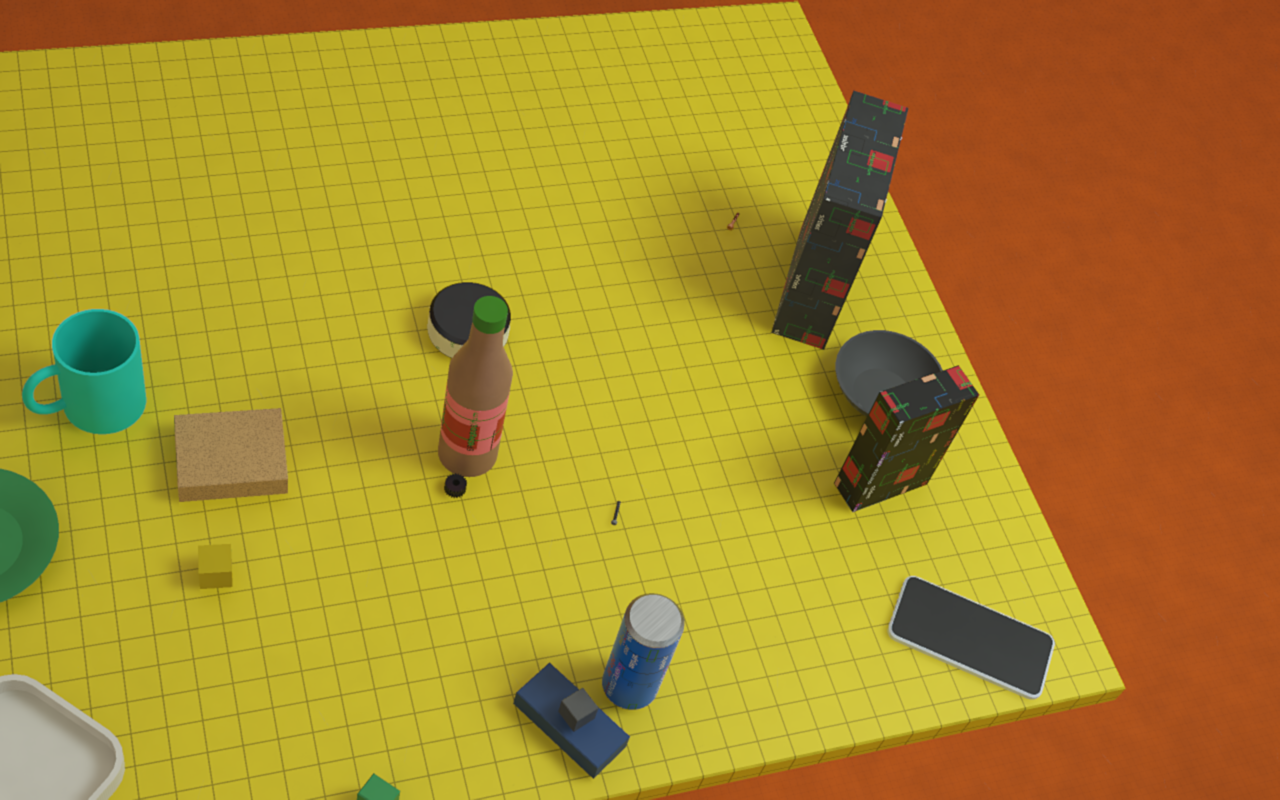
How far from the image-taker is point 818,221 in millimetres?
1659

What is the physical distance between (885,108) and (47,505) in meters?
0.921

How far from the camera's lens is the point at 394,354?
170.5 cm

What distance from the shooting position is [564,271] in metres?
1.809

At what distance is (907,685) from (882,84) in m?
1.990

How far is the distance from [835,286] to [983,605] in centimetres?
36.1

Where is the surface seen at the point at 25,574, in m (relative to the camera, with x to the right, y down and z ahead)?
(-0.551, 0.156, 1.478)

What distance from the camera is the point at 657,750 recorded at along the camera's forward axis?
4.921ft

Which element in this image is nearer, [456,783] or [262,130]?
[456,783]

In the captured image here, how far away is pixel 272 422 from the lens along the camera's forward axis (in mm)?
1599

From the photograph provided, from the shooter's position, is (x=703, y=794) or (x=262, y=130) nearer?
(x=262, y=130)

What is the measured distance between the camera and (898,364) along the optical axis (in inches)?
70.94

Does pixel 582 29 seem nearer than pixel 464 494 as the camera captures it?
No

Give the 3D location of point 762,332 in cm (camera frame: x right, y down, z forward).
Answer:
(13.4, -7.4, 180.8)

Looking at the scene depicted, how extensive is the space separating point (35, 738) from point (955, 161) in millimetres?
2290

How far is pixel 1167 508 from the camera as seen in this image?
283.3 cm

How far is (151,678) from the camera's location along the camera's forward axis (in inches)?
57.31

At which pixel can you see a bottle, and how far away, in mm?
(477, 394), 1522 mm
